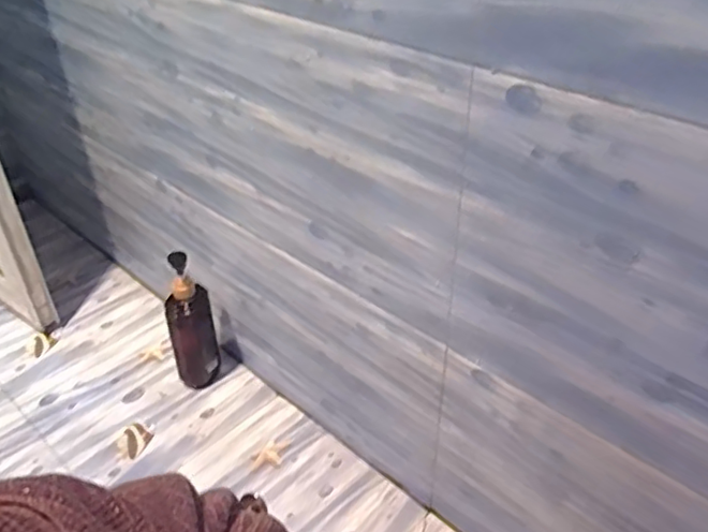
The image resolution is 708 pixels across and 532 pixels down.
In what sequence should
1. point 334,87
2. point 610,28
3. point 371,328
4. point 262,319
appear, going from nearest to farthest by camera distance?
point 610,28
point 334,87
point 371,328
point 262,319

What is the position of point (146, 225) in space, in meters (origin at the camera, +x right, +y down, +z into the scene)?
(-0.356, -0.069, 1.101)

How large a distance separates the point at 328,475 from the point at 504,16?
2.156ft

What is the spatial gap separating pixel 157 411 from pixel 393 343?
0.44 meters

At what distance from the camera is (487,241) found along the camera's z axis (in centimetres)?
57.3

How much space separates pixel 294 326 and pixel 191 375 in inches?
8.36

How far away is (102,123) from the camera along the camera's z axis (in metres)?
1.05

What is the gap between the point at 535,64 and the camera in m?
0.47

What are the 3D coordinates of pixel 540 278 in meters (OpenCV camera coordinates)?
(0.159, 0.011, 0.549)

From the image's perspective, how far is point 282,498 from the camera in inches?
34.04

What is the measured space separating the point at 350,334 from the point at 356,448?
22.1 cm

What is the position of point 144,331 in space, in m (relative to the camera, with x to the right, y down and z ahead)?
(-0.369, 0.116, 1.129)

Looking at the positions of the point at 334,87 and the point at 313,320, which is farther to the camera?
the point at 313,320

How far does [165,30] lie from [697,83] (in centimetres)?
63.8

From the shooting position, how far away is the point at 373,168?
63.4 centimetres

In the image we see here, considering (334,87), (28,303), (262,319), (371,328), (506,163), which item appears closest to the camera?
(506,163)

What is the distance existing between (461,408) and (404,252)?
0.621ft

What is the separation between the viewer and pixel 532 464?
2.192 feet

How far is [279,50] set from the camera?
0.65 meters

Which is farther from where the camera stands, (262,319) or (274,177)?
(262,319)

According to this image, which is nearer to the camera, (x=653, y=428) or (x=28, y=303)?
(x=653, y=428)

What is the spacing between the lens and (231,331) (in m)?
1.08

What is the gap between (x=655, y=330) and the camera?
0.49m
